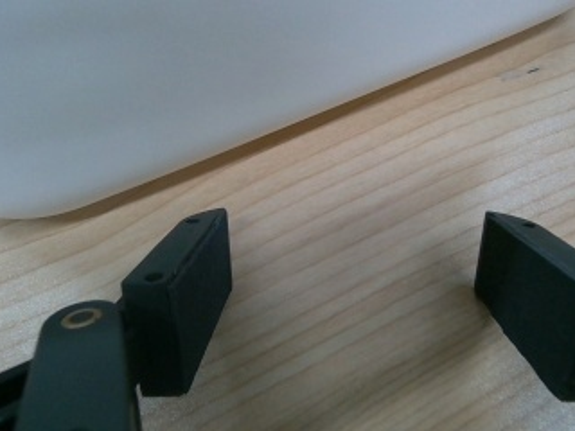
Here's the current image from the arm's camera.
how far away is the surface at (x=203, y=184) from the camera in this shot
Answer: The surface at (x=203, y=184) sits about 4.8 in away.
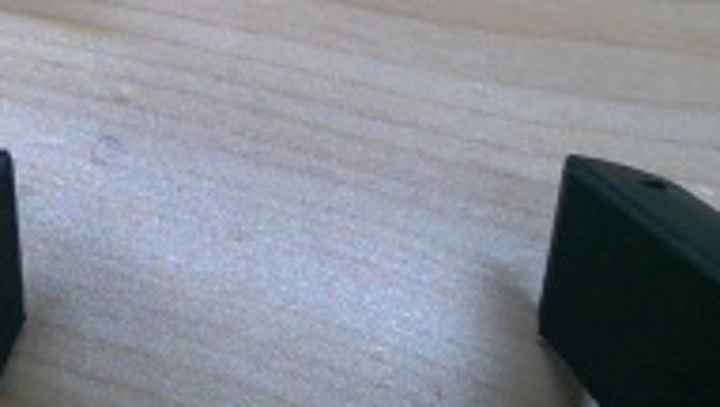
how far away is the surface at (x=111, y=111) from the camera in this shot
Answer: The surface at (x=111, y=111) sits about 4.4 in away.
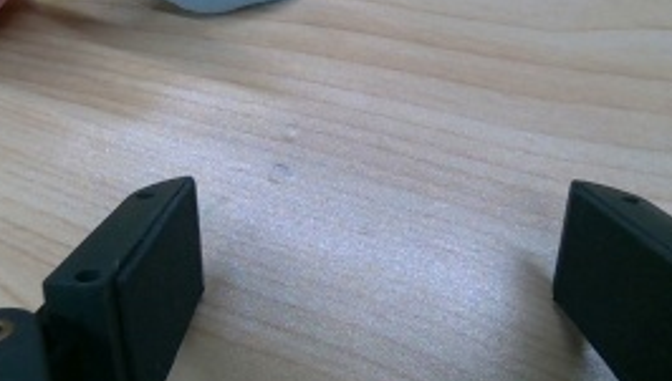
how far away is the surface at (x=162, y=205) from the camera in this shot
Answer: The surface at (x=162, y=205) sits about 2.9 in away.
